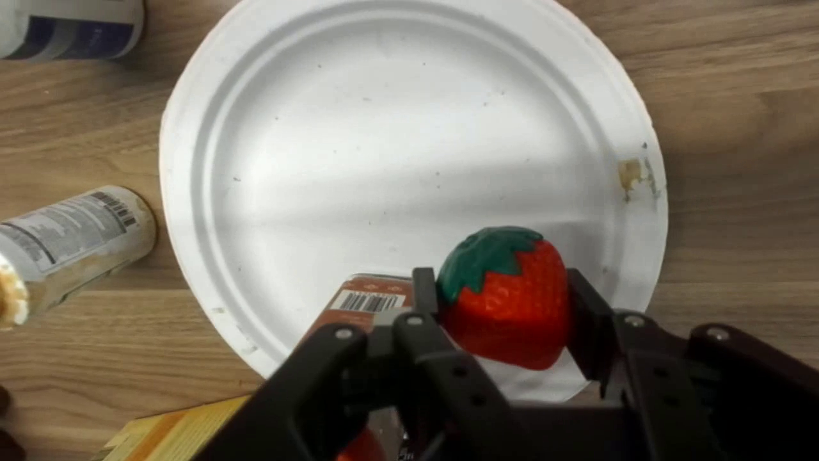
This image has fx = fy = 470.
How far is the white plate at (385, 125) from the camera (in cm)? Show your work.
Physical span ≈ 20.8 cm
Edges: (164, 203), (649, 119)
Span in pixels = √((649 - 164)² + (203 - 119)²) = 492 px
Depth = focal length × physical span / span in pixels = 470 × 20.8 / 492 = 19.9 cm
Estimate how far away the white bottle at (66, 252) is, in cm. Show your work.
Physical span ≈ 3.8 cm
Edges: (42, 208), (84, 286)
Span in pixels = √((84 - 42)² + (286 - 208)²) = 89 px
Depth = focal length × physical span / span in pixels = 470 × 3.8 / 89 = 20.1 cm
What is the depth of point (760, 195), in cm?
18.3
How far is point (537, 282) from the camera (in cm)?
14.5
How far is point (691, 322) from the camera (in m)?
0.207
